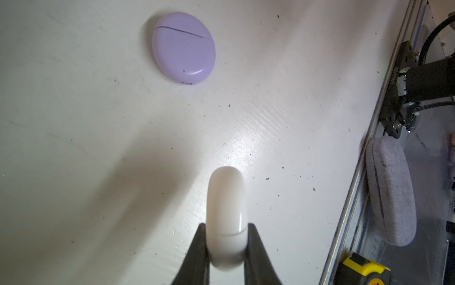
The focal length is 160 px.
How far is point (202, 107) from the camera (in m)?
0.15
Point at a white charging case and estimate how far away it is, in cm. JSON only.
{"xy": [226, 212], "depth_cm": 7.3}
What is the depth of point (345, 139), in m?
0.25
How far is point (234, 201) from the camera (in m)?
0.08
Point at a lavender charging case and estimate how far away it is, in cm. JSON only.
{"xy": [183, 48], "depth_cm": 11.9}
